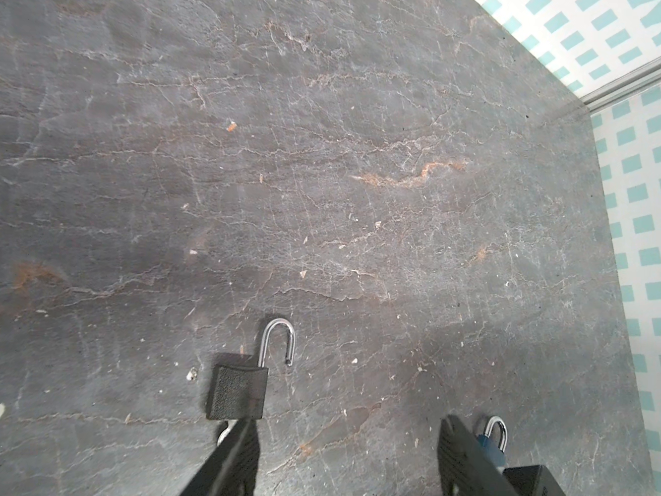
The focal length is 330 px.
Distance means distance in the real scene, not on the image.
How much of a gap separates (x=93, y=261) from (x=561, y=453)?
0.502m

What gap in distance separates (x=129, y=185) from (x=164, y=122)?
0.151 ft

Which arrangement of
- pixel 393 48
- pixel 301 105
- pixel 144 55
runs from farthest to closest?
pixel 393 48
pixel 301 105
pixel 144 55

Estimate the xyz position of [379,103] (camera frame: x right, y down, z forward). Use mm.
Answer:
(50, -136, 331)

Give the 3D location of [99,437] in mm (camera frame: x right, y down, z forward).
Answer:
(-116, 89, 174)

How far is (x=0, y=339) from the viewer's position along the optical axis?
162 millimetres

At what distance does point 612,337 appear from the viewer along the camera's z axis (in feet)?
1.729

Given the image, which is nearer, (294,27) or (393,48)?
(294,27)

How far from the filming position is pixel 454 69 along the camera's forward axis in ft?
1.375

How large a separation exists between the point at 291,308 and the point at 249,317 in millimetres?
31

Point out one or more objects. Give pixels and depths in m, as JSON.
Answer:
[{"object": "black padlock", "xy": [237, 393], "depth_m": 0.199}]

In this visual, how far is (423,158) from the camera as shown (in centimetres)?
35.2

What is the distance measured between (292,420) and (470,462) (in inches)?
6.86

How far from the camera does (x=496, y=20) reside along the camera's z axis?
1.689ft

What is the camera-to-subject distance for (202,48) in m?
0.242

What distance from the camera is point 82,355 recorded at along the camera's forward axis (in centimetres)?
17.6

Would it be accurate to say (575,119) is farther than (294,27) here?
Yes

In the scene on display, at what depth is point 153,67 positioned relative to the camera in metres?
0.222
